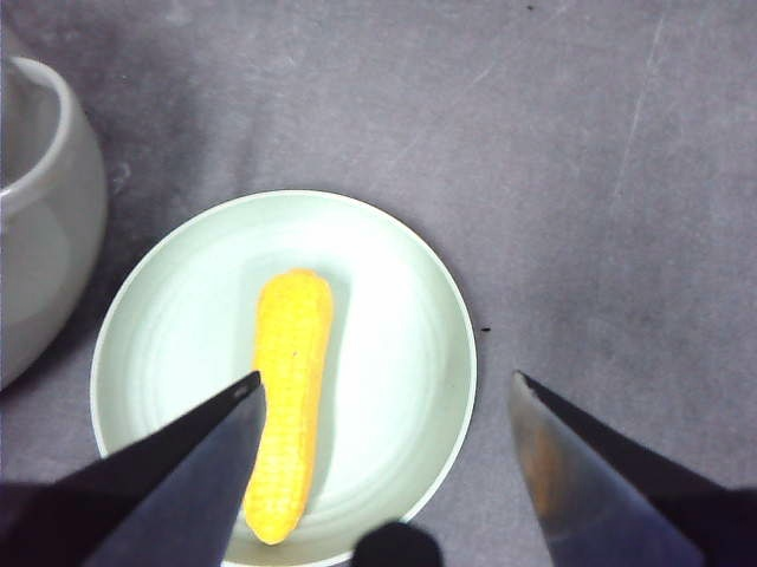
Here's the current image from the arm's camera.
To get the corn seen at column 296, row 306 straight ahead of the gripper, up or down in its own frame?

Down

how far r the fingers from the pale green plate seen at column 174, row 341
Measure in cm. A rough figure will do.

21 centimeters

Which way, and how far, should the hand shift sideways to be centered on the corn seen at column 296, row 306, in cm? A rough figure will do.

Left 5 centimeters

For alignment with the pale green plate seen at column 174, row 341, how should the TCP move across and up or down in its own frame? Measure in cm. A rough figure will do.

Left 12 centimeters, then down 7 centimeters

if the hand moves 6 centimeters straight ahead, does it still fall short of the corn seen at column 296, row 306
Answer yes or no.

Yes

